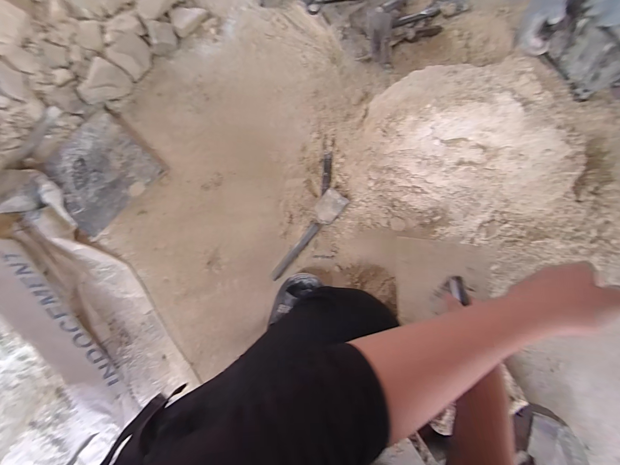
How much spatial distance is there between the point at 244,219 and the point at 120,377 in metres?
0.462

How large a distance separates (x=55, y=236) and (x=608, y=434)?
4.794ft

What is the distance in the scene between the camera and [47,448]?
0.483m

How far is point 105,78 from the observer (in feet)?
2.206

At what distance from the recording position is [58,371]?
1.657 ft

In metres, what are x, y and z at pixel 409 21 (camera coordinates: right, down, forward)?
(0.277, -0.591, 0.732)

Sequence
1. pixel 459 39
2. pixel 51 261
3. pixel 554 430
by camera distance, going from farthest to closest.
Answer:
pixel 459 39 → pixel 51 261 → pixel 554 430

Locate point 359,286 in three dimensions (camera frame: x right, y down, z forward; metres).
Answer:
(0.123, 0.135, 0.657)

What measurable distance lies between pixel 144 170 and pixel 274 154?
0.335 metres

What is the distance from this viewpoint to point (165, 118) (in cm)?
70.5

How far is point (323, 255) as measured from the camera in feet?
2.172

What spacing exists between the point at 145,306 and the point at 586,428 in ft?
3.739

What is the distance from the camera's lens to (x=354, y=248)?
655mm

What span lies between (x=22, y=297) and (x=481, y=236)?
1068 millimetres

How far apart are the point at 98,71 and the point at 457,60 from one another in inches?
37.17

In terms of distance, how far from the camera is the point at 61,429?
19.51 inches

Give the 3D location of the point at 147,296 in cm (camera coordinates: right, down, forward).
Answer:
(-39.9, 15.9, 64.3)

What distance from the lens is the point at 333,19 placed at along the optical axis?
0.722 metres

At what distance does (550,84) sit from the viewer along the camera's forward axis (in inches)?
26.99

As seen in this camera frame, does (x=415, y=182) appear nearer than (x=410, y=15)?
Yes

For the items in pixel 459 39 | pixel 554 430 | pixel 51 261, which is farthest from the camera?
pixel 459 39

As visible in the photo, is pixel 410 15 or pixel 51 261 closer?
pixel 51 261

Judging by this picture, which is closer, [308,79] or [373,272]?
[373,272]
